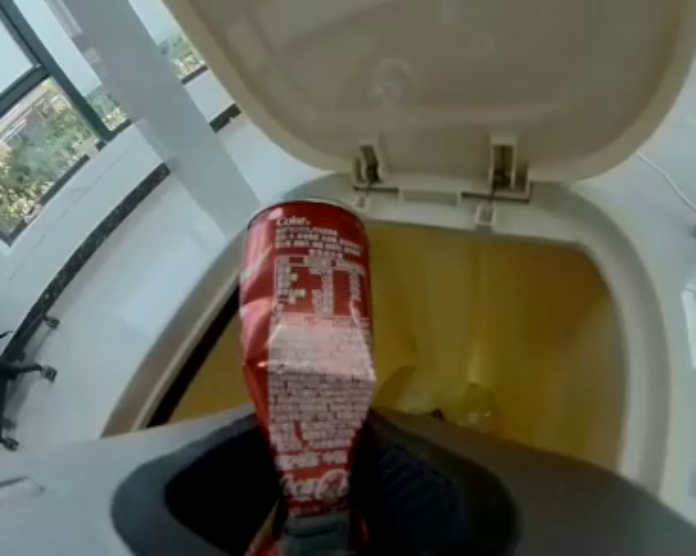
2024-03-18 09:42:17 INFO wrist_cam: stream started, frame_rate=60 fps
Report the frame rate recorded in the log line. 60 fps
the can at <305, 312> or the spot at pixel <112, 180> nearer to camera can at <305, 312>
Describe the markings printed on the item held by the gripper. white text
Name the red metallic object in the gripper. a crushed soda can
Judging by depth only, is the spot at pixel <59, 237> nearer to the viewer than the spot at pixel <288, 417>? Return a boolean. False
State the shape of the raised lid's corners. rounded
